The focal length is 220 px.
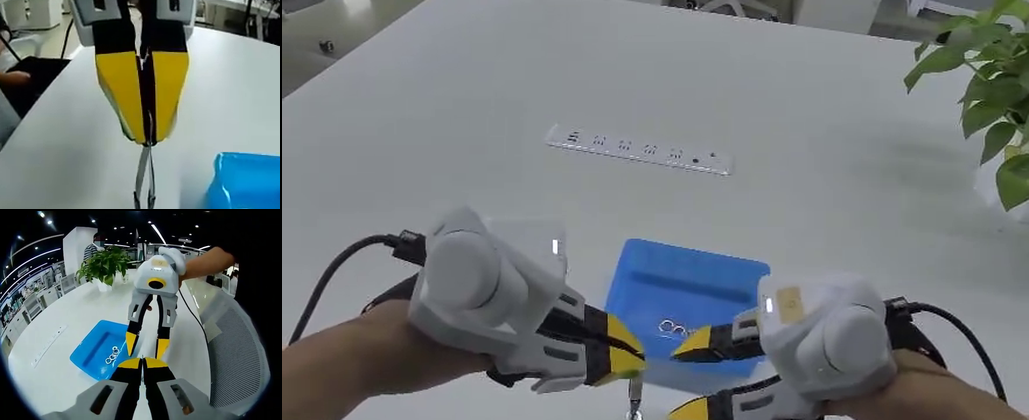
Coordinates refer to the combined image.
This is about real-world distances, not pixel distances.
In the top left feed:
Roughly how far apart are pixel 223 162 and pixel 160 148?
8.9 cm

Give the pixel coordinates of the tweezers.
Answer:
(143, 170)

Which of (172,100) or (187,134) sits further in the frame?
(187,134)

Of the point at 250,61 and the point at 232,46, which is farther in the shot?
the point at 232,46

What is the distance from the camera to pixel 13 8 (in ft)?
9.907

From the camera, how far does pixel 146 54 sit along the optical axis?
118 mm

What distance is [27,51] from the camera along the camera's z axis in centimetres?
96.8

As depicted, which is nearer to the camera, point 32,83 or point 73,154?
point 73,154

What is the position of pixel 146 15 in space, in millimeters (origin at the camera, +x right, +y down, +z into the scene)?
(4, -55, 126)

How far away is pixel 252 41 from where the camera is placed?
67.1 centimetres

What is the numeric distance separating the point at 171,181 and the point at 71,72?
27.5 centimetres

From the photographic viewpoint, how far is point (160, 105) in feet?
0.351

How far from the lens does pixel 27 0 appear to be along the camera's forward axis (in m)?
3.084

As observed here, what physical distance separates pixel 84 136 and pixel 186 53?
0.186 metres

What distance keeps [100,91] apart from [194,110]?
14.9cm

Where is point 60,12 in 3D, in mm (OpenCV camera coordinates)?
(-1338, -1565, 3250)

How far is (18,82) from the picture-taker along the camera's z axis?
710 millimetres

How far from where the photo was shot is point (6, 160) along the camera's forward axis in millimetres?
217
